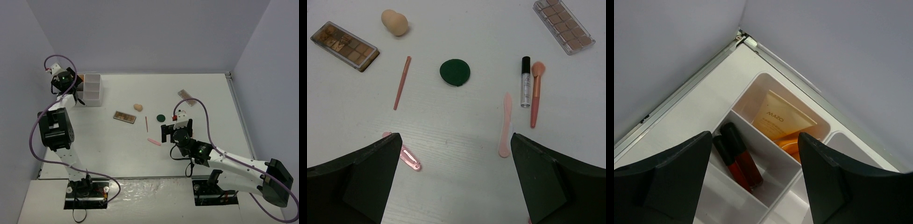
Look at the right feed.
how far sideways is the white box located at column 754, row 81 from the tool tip Left by 0.002 m.
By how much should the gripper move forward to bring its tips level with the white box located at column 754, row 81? 0.059 m.
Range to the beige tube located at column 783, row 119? 0.183 m.
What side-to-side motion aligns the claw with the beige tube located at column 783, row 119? Right by 0.027 m.
